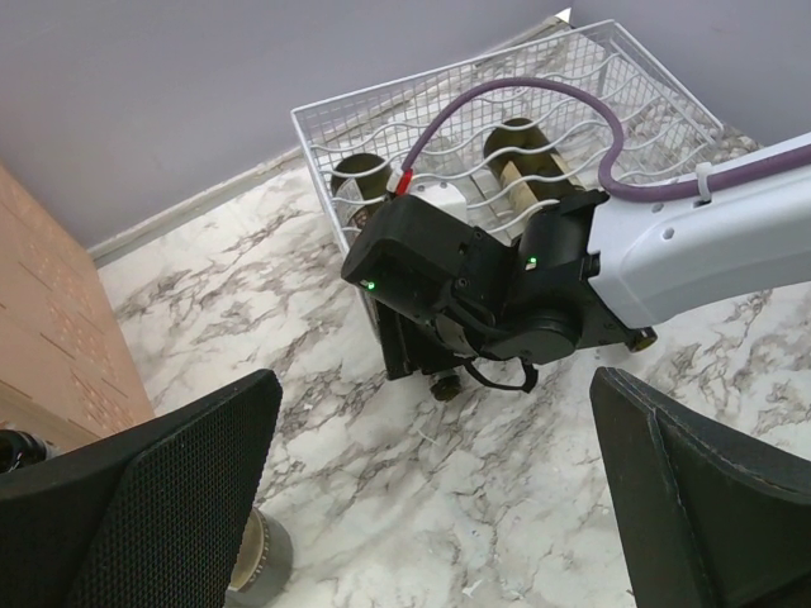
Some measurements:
- Give the along-axis distance from the fingertip plane to the marble near (432, 437). Give it in cm.
= 15.7
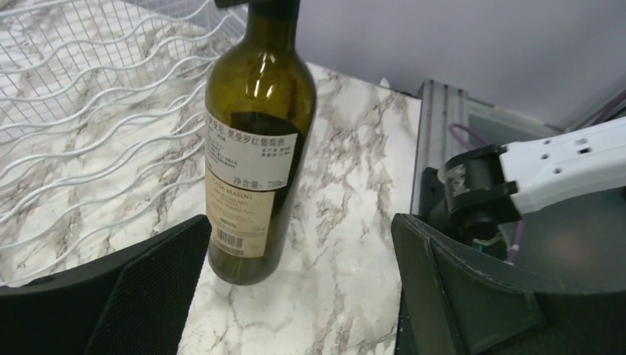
- Give the along-axis distance from the fingertip plane to the labelled bottle near (255, 148). Give it in cm.
= 6.4
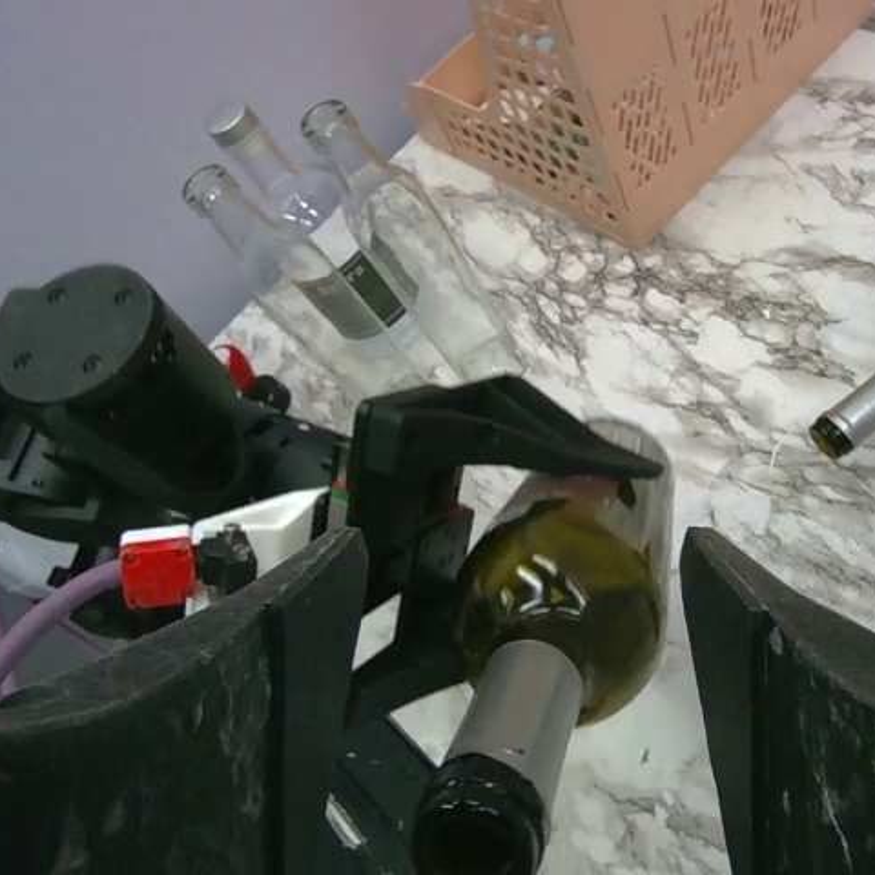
- Give the along-axis distance from the fingertip plane to the bottle near (567, 593). Give it in cm.
= 3.9
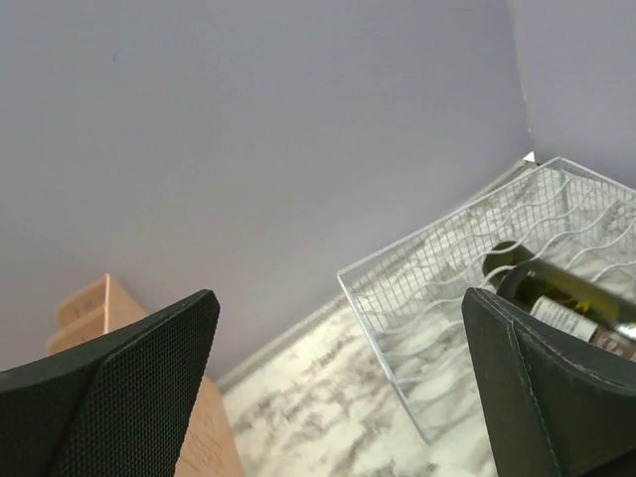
- Give the along-axis distance from the fingertip plane to the held bottle near (622, 320). Give it in cm.
= 6.5
